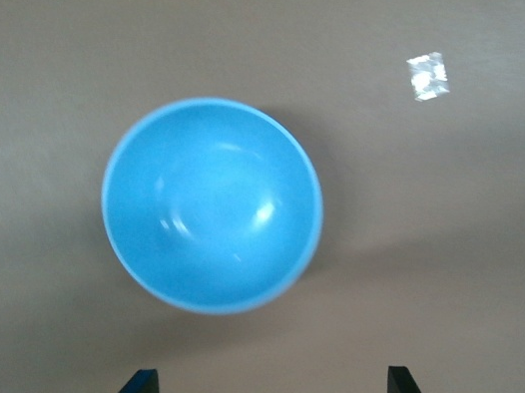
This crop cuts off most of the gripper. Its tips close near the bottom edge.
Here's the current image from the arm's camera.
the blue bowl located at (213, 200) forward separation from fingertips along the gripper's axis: 12.6 cm
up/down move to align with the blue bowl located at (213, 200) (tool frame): Up by 7.2 cm
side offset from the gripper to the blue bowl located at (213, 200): Left by 5.3 cm
